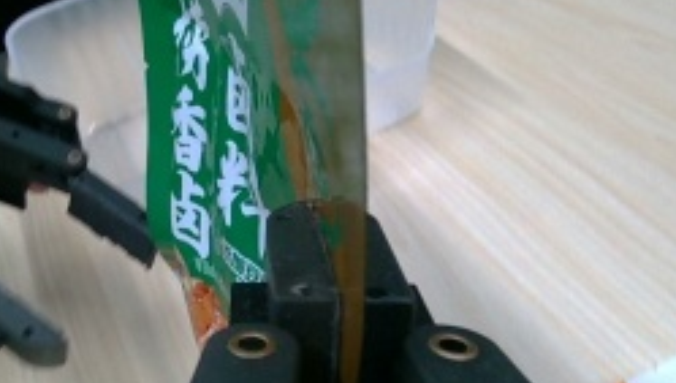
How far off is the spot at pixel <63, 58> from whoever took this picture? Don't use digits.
Three hundred seventy-three millimetres
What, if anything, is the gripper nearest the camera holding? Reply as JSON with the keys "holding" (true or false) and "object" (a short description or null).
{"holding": true, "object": "green packet with white Chinese characters"}
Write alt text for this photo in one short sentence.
A black robotic gripper holds a green food packet with white Chinese writing above a light wooden table.
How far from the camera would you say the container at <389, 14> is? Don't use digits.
Three hundred ninety-five millimetres
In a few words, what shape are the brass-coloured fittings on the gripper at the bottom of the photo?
Round rings
